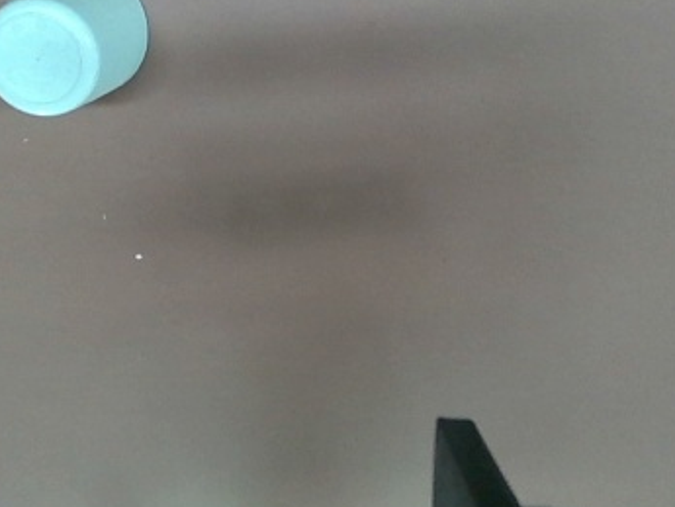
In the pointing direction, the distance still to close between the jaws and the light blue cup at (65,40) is 19.8 cm.
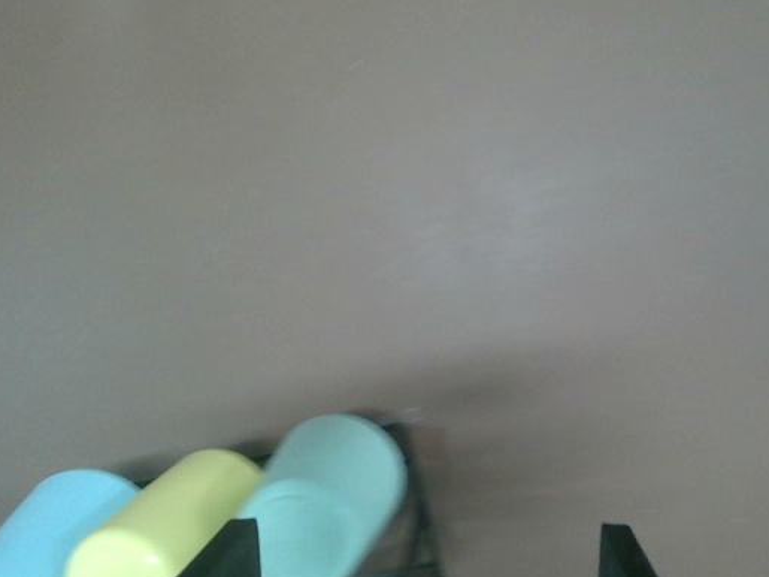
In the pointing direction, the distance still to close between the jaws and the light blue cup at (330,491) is 10.8 cm.
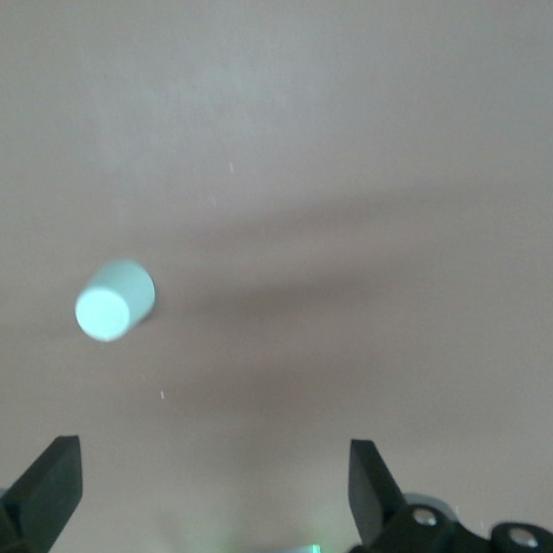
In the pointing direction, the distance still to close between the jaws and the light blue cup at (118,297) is 30.2 cm.
